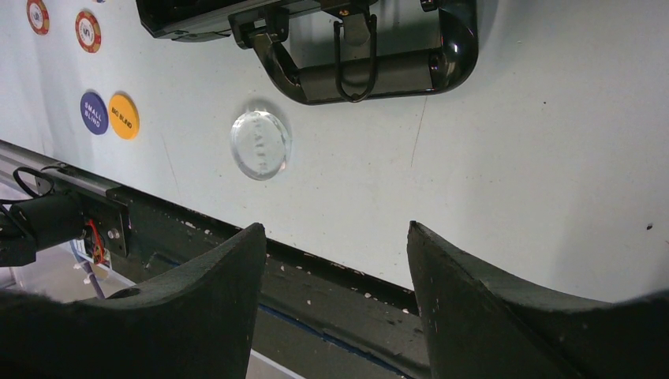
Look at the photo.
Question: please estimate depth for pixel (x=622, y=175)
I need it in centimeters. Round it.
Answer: I'd say 18 cm.

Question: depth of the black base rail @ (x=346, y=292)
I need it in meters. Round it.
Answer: Approximately 0.28 m.

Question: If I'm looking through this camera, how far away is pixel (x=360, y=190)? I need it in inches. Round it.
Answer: Pixel (x=360, y=190) sits about 10 in away.

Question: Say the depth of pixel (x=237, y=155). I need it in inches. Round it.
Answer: 12 in from the camera.

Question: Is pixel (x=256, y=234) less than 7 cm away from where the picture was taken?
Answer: No

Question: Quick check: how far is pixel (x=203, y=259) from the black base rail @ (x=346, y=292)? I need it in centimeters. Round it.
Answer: They're about 20 cm apart.

